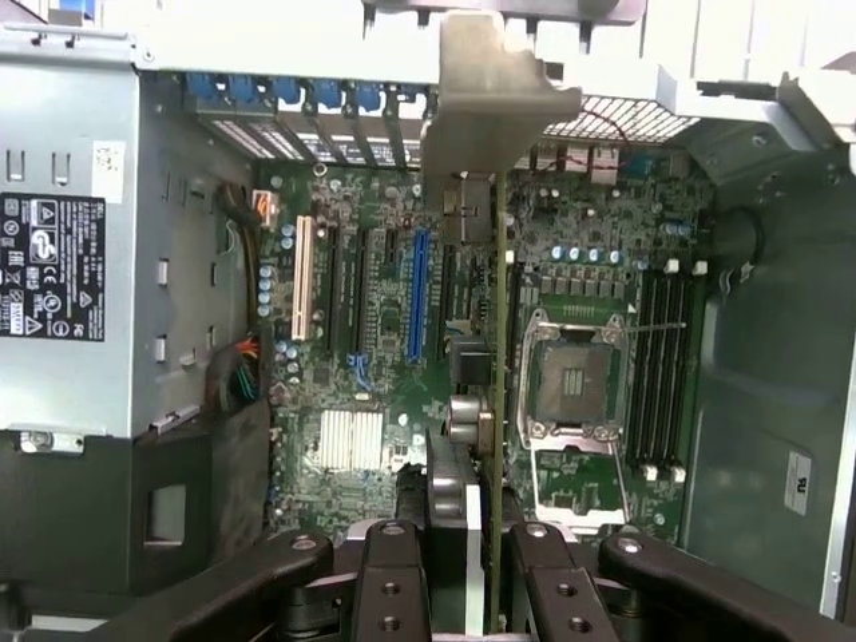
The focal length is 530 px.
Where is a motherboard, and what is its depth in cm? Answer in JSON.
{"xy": [369, 294], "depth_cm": 37.8}
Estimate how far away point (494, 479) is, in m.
0.121
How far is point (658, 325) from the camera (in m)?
0.376
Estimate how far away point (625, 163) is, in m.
0.359
